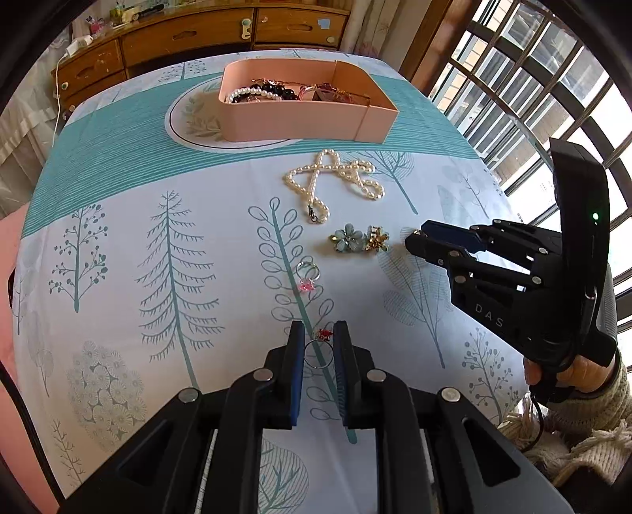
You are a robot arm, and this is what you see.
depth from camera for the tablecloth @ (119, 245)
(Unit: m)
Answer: 0.150
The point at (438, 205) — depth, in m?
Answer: 0.226
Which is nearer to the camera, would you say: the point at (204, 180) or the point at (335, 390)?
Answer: point at (335, 390)
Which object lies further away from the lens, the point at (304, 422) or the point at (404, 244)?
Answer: point at (404, 244)
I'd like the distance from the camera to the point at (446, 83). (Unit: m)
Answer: 0.601
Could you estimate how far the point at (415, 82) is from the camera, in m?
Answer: 0.617
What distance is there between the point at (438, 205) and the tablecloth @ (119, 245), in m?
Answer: 0.302
